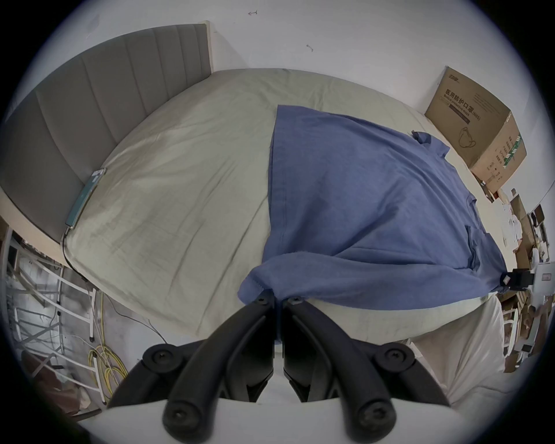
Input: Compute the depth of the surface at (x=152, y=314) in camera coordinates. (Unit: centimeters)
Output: Somewhere near 12.9 cm.
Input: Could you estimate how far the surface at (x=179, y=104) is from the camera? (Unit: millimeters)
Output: About 390 mm.
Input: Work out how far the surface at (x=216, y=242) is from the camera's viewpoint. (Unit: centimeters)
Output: It's about 18.0 cm away.
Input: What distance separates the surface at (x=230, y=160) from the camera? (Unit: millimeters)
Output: 247 mm, roughly.
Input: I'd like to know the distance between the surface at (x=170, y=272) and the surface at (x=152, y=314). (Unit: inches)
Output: About 2.2 in, straight-line.
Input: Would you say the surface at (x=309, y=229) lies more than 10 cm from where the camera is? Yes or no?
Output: yes
